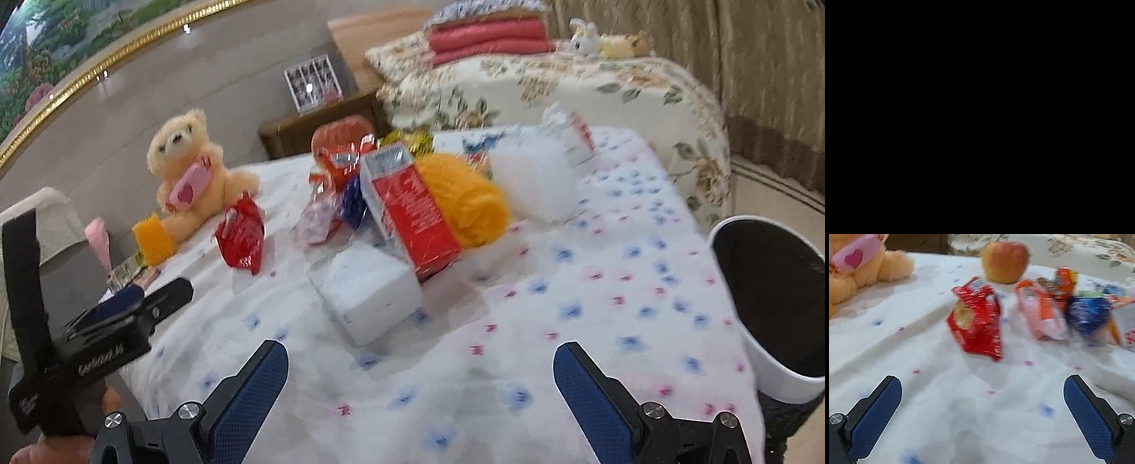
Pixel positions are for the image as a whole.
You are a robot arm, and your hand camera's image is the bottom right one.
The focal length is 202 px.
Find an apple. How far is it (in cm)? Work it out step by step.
Location: (1005, 261)
Opposite edges: (981, 262), (1029, 262)
Apparent size = 1029 - 981 = 48 px
True size ≈ 8.8 cm
Depth = focal length · true size / apparent size = 202 · 8.8 / 48 = 37.0 cm
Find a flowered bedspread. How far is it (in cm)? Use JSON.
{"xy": [958, 415], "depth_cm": 15.1}
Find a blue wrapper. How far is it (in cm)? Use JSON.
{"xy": [1087, 314], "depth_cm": 22.0}
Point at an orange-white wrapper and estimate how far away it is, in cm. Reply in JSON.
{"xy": [1040, 314], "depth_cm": 23.5}
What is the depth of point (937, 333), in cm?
23.6
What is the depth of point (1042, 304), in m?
0.24
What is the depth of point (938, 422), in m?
0.14
